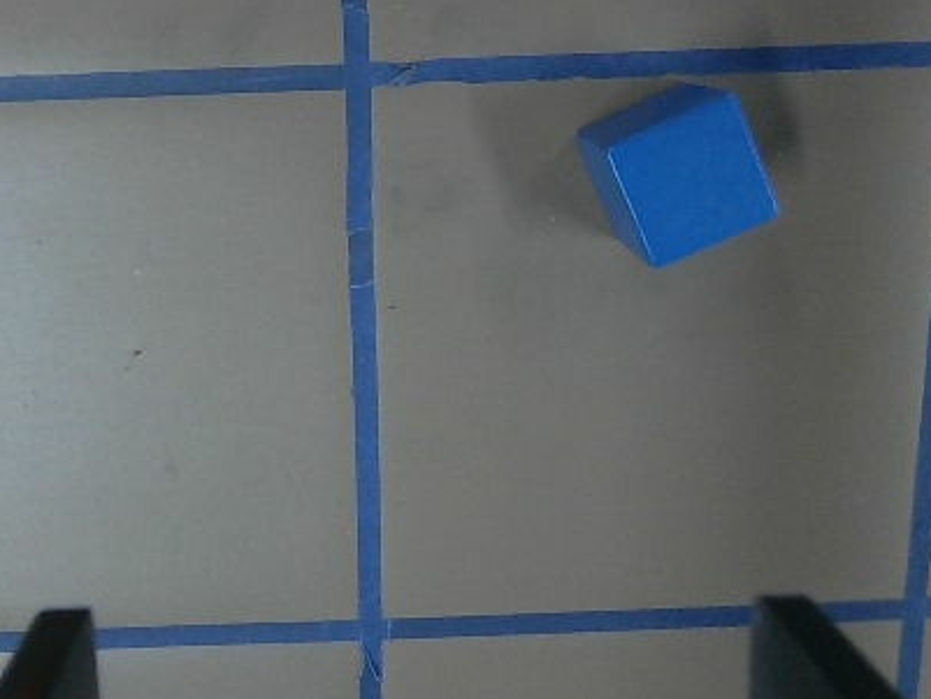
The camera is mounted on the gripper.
the blue block sideways correction - 4.1 inches to the right
the blue block ahead of fingertips along the approach axis - 8.8 inches
